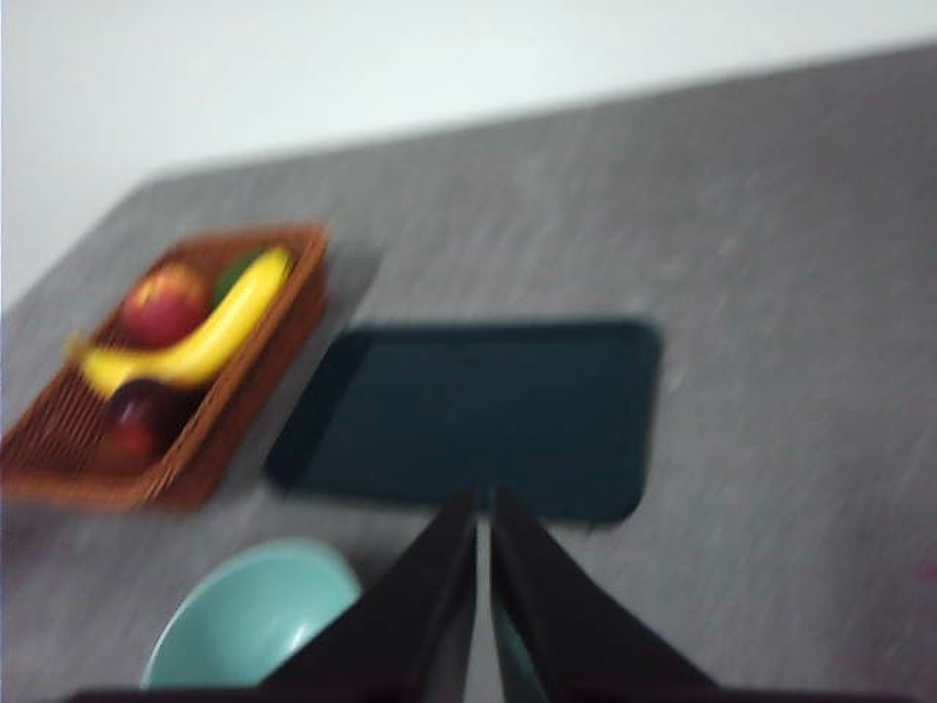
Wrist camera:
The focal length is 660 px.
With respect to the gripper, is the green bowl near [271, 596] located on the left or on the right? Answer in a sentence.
In this image, the green bowl near [271, 596] sits on the gripper's left.
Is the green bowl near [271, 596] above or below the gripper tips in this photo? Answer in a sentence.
In the photo, the green bowl near [271, 596] is below the gripper tips.
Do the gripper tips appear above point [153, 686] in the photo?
Yes.
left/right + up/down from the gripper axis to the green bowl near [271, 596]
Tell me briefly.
Move the gripper 116 millimeters left and 189 millimeters down.
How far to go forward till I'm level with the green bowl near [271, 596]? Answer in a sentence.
The forward offset of the green bowl near [271, 596] from the gripper's fingertips along the gripper's axis is 190 millimeters.
